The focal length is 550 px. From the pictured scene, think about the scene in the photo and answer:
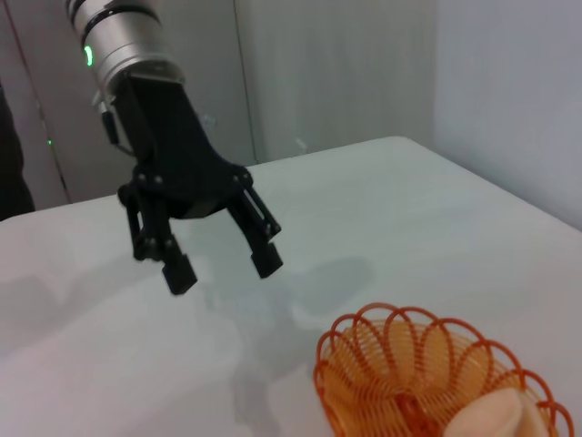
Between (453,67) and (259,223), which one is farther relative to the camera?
(453,67)

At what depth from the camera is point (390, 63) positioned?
1018 mm

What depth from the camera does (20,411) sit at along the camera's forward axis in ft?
1.40

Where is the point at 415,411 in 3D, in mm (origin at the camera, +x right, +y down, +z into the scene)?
(79, 129, 373)

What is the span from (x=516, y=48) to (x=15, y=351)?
0.62 metres

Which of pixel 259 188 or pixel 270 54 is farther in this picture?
pixel 270 54

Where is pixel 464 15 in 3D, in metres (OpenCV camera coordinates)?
(0.220, -0.270, 0.733)

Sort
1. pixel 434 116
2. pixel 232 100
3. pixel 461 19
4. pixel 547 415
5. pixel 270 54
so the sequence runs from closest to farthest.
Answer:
1. pixel 547 415
2. pixel 461 19
3. pixel 434 116
4. pixel 270 54
5. pixel 232 100

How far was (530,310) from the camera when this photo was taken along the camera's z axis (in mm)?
500

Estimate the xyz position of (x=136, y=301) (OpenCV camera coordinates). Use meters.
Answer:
(-0.157, 0.080, 0.543)

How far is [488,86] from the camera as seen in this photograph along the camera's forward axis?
717 mm

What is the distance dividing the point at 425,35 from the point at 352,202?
0.36m

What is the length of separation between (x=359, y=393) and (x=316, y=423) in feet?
0.13

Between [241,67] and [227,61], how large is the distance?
0.179 ft

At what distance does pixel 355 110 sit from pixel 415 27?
11.75 inches

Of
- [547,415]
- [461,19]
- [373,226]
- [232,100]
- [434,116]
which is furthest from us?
[232,100]

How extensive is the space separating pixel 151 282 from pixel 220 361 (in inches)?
5.83

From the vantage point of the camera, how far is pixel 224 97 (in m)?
1.97

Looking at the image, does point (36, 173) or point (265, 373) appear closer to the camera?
point (265, 373)

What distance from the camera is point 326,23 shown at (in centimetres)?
123.8

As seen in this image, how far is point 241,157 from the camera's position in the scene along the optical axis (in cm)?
210.0

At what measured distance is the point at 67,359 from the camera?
47.5 centimetres

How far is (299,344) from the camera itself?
0.48m
